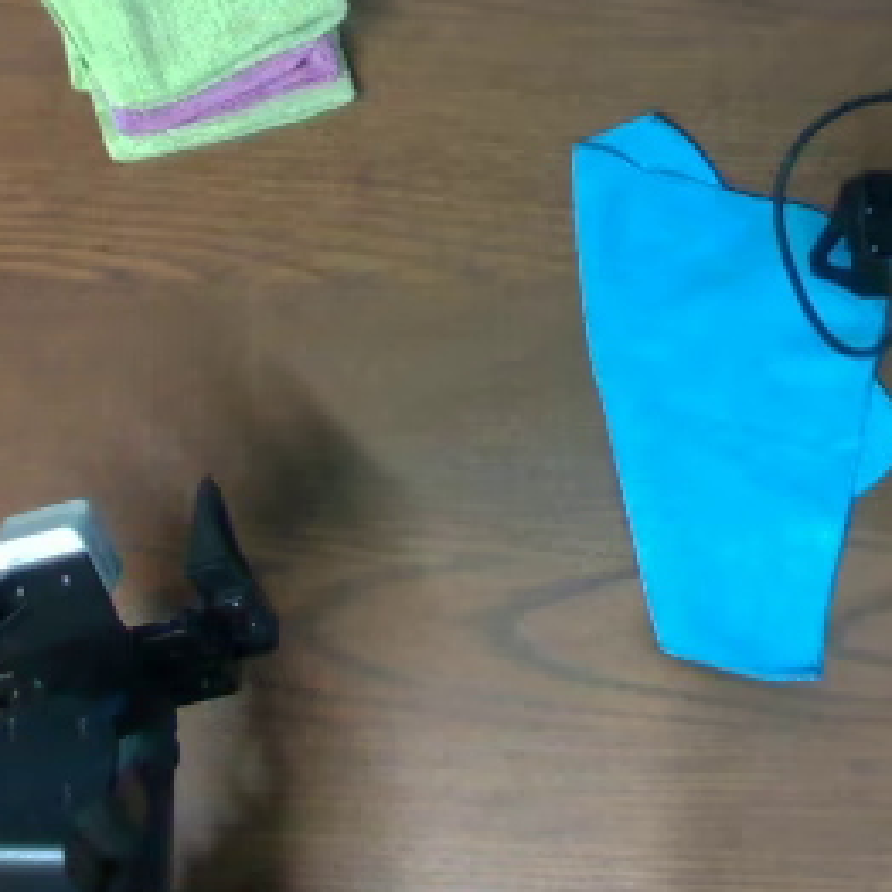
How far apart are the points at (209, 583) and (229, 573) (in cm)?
1.2
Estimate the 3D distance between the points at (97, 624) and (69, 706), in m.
0.112
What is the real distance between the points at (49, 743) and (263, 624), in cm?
15.2
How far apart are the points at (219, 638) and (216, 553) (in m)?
0.050
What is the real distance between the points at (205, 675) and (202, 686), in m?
0.010
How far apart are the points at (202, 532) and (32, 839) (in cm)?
18.6
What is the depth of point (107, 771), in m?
0.579
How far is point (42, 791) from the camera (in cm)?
57.3
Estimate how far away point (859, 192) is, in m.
0.827
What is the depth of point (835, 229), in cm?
86.9
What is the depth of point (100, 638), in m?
0.685
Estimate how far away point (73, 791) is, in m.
0.573
